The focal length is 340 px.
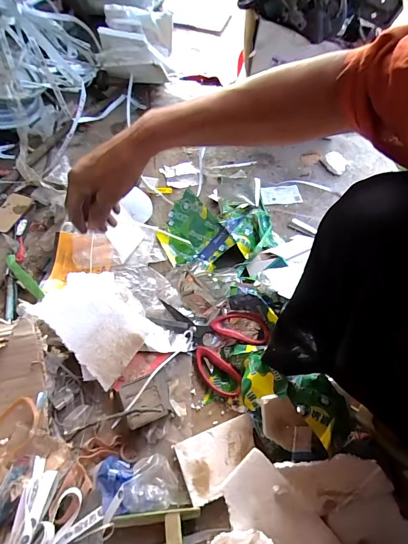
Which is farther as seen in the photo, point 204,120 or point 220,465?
point 220,465

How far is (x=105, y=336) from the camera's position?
1.771 ft

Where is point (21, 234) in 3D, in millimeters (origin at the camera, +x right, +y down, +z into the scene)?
(-365, -75, 683)

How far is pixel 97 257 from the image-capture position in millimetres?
643

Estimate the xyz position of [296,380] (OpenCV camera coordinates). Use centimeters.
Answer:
(13.4, 15.8, 49.6)

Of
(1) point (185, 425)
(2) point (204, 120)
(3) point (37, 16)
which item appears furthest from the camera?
(3) point (37, 16)

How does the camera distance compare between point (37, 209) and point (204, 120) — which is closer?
point (204, 120)

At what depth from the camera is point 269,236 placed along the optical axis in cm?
72.3

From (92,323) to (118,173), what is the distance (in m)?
0.273

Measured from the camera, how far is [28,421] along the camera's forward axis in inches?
18.81

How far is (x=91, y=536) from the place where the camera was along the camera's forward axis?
1.331 ft

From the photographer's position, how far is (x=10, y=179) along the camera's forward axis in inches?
29.36

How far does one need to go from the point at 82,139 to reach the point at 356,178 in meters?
0.682

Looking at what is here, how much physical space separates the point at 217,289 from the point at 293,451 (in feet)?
0.910

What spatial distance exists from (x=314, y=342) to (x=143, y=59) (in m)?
0.813

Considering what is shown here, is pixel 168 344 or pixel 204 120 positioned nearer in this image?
pixel 204 120

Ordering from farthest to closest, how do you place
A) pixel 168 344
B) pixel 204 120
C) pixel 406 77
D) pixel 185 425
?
pixel 168 344 > pixel 185 425 > pixel 204 120 > pixel 406 77

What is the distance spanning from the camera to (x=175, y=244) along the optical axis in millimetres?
695

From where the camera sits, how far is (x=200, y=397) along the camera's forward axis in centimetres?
55.2

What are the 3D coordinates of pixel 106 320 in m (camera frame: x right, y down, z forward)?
(-0.156, 0.078, 0.546)

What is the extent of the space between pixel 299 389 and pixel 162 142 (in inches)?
14.80

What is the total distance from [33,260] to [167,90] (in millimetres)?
621

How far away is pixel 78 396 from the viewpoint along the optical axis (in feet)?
1.760
